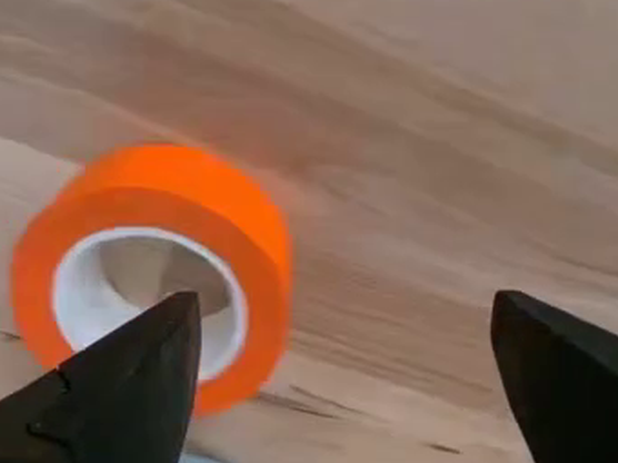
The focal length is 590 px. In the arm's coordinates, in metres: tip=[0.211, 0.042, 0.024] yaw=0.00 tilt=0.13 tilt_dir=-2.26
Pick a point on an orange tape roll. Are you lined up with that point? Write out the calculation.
Orange tape roll: at (153, 193)
Where the gripper would land: (356, 216)
Gap right in the picture ≈ -0.045 m
Gap up in the picture ≈ 0.011 m
Picture right, in the arm's axes = (cos(yaw), sin(yaw)) = (cos(0.00), sin(0.00)) = (1.000, 0.000)
Picture up, in the arm's axes = (-sin(yaw), cos(yaw)) = (0.000, 1.000)
Move = gap right × picture right + gap up × picture up = -0.045 × (1.000, 0.000) + 0.011 × (0.000, 1.000) = (-0.045, 0.011) m
New position = tip + move = (0.211, 0.042) + (-0.045, 0.011) = (0.166, 0.053) m
Distance to move = √((-0.045)² + 0.011²) = 0.046 m
Lined up (within 0.02 m)? 0.046 ≥ 0.02, so no
